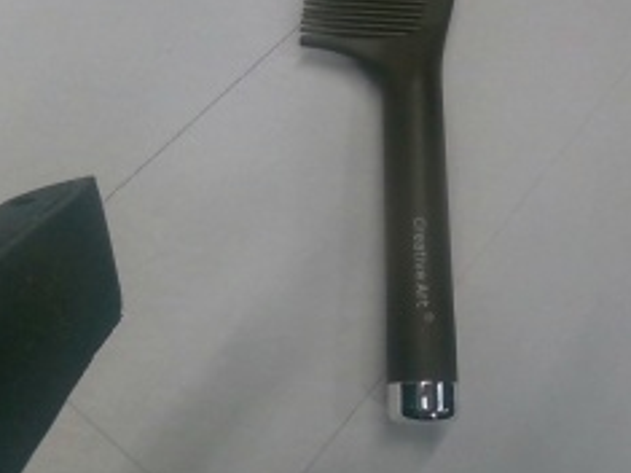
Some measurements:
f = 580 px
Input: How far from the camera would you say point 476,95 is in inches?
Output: 7.6 in
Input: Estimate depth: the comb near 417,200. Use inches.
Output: 6.3 in
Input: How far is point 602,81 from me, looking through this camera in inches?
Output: 7.8 in
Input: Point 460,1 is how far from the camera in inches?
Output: 7.9 in
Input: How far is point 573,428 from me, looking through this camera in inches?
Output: 6.5 in
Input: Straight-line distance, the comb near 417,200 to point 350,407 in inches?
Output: 2.4 in
